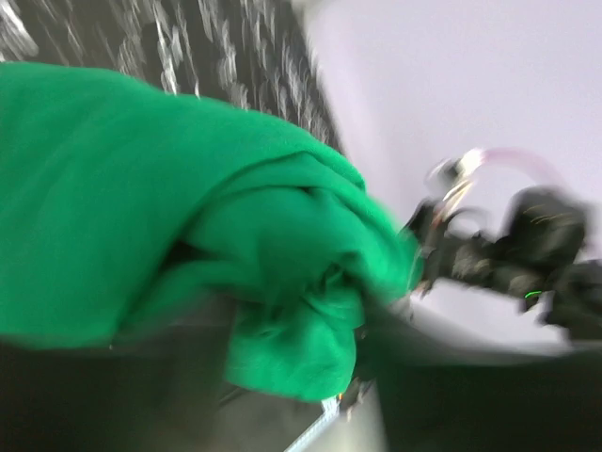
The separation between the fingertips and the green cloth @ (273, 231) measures 46 millimetres.
